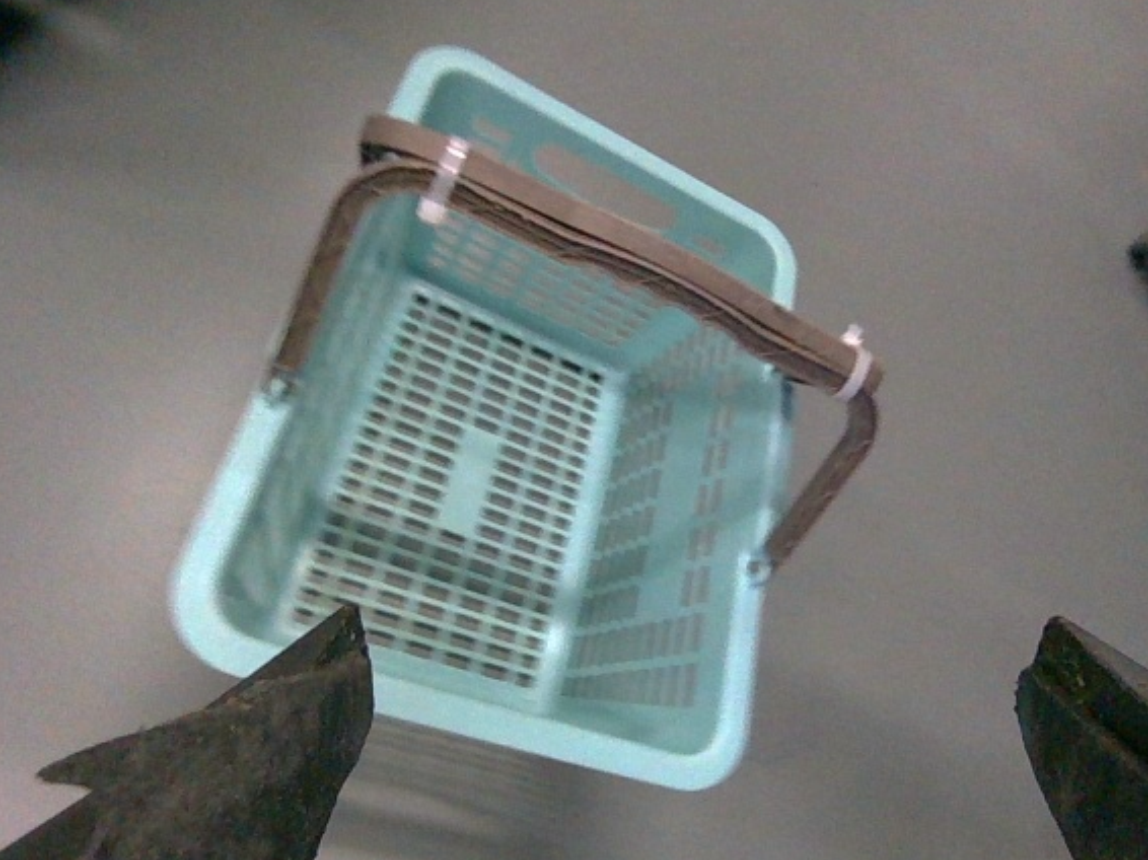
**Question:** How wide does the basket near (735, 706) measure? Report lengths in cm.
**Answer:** 28.0 centimetres

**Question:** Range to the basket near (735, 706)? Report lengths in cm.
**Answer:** 43.5 centimetres

